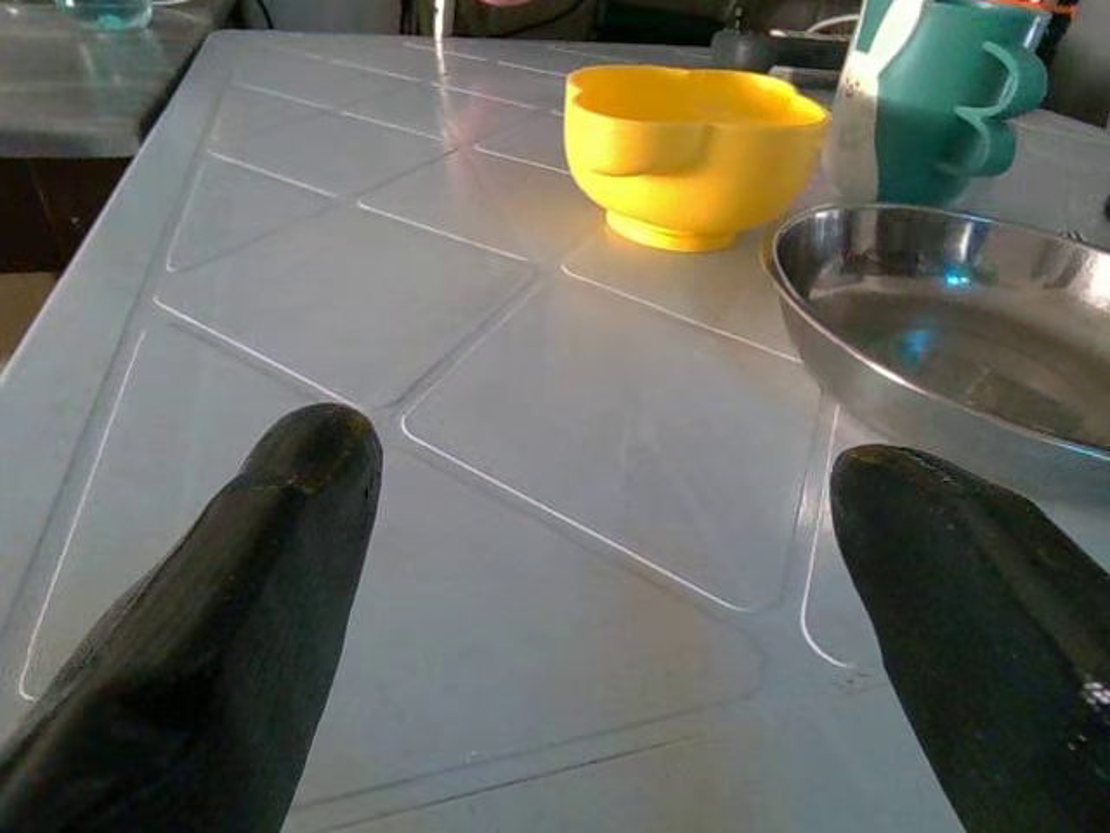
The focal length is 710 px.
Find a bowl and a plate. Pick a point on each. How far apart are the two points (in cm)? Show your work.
Bowl: at (694, 150), depth ≈ 24.7 cm
Plate: at (953, 332), depth ≈ 25.1 cm
Gap across the image ≈ 11.3 cm
Depth gap = 25.1 − 24.7 = 0.4 cm
Total distance = √(gap across the image² + depth gap²) = √(11.3² + 0.4²) = 11.3 cm
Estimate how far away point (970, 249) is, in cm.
27.4
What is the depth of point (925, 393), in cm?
17.2
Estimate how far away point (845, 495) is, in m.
0.097
